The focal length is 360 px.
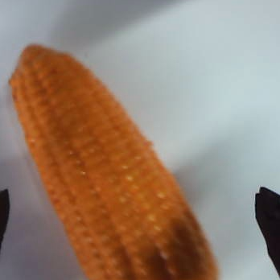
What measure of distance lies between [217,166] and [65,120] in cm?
10.0

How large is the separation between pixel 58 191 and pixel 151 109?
8.2 centimetres

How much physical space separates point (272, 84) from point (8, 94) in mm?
156

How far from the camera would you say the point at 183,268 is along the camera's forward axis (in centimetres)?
14.1

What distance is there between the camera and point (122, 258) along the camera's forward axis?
0.140 meters

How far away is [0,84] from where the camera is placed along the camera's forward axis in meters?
0.200

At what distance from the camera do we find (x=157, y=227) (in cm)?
14.2

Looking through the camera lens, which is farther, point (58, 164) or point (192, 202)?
point (192, 202)

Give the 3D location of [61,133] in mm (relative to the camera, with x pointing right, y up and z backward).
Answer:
(-32, 2, -149)

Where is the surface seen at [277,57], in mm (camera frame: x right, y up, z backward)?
(86, 52, -229)

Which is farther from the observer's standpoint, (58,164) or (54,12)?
(54,12)

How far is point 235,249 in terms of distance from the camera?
0.350 ft

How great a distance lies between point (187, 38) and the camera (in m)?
0.222

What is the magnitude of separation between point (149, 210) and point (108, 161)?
2.5 cm

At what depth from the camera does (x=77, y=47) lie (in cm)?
21.2

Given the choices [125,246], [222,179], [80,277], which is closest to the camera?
[125,246]

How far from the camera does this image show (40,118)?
0.503ft
